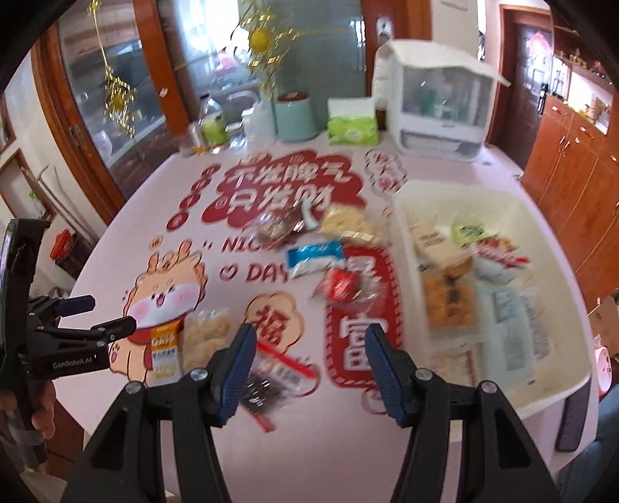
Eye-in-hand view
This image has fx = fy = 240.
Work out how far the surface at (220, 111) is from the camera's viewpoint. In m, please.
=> ~0.570 meters
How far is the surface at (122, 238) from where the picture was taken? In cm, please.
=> ~44.8 centimeters
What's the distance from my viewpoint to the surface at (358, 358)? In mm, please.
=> ~251 millimeters
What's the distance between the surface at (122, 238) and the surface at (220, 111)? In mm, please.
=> ~462 millimeters
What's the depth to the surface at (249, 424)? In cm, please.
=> ~21.4 centimeters
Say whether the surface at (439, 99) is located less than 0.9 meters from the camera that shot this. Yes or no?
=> yes
